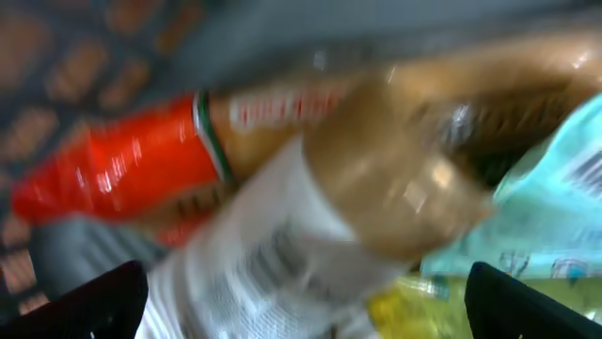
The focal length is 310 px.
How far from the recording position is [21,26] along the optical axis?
3.68 inches

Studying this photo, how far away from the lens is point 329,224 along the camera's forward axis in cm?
7.7

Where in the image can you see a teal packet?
(555,188)

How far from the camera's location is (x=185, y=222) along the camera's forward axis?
126 mm

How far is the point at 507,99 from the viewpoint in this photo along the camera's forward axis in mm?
99

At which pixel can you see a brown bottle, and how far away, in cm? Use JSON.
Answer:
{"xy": [310, 217], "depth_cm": 7.9}

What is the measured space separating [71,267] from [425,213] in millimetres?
205

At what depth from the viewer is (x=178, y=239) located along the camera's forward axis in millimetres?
130

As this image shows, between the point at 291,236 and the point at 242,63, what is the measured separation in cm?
10.6

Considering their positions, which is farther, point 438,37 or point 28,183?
point 438,37

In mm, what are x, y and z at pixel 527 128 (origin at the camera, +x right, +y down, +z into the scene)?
(76, -14, 102)

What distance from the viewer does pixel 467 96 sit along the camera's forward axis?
0.099m

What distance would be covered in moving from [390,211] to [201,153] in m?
0.074

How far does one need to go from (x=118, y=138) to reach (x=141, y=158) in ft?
0.037

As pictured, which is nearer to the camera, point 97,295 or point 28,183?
point 97,295

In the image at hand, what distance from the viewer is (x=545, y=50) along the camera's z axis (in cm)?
9.3

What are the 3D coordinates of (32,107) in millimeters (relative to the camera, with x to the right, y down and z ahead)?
(-106, -25, 119)

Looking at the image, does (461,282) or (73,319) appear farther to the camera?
(461,282)

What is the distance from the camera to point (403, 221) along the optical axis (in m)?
0.073

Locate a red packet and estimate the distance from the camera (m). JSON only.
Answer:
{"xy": [123, 169], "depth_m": 0.112}
